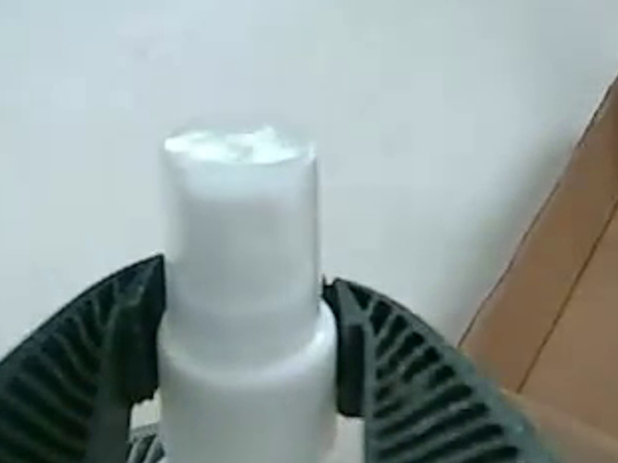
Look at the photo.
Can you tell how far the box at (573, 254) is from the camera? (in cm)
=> 29.4
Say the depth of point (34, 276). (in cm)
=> 37.0
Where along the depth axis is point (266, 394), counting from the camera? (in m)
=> 0.124
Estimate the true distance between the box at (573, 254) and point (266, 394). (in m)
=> 0.193
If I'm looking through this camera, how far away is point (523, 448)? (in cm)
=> 9.7
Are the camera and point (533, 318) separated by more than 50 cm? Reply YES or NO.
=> NO.
